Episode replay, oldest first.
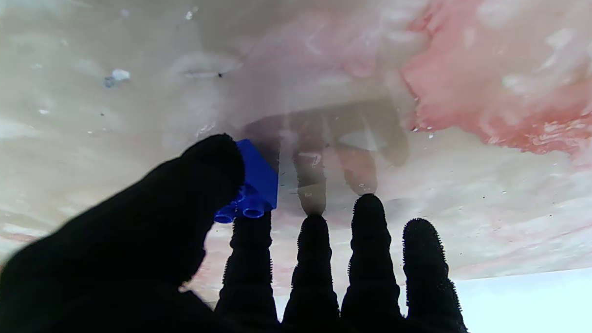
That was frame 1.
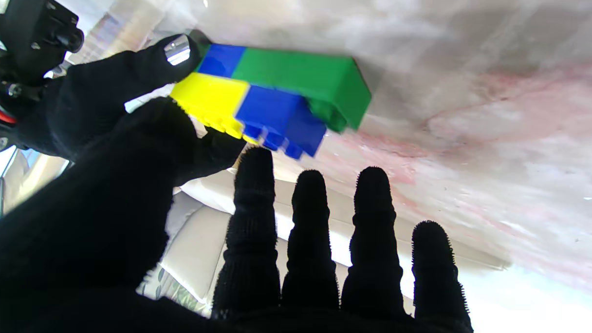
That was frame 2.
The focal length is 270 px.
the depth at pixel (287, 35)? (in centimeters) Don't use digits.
twelve centimetres
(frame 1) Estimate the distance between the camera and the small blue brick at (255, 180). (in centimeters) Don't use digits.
twelve centimetres
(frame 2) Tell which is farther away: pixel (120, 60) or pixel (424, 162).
pixel (424, 162)
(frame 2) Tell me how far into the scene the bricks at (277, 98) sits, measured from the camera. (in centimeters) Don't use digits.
eleven centimetres
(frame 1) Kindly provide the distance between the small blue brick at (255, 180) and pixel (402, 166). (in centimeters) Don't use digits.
eight centimetres
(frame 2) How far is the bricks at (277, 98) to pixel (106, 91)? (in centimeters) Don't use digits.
ten centimetres
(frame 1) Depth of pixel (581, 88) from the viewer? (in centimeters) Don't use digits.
ten centimetres
